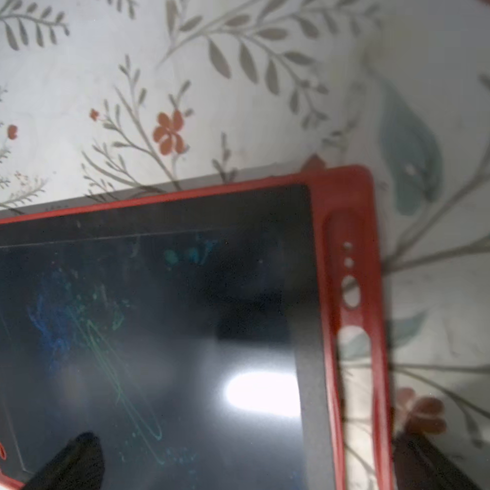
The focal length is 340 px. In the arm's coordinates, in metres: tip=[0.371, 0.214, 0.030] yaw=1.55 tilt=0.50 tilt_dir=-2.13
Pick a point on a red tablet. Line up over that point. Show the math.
Red tablet: pixel (150, 320)
Going straight down, the gripper lands at: (276, 419)
Gap right in the picture ≈ -0.050 m
Gap up in the picture ≈ 0.023 m
Picture right, in the arm's axes = (cos(yaw), sin(yaw)) = (cos(1.55), sin(1.55)) = (0.021, 1.000)
Picture up, in the arm's axes = (-sin(yaw), cos(yaw)) = (-1.000, 0.021)
Move = gap right × picture right + gap up × picture up = -0.050 × (0.021, 1.000) + 0.023 × (-1.000, 0.021) = (-0.024, -0.050) m
Target = tip + move = (0.371, 0.214) + (-0.024, -0.050) = (0.347, 0.164) m
Length of the move = √((-0.024)² + (-0.050)²) = 0.055 m
Already lined up (within 0.02 m)? 0.055 ≥ 0.02, so no
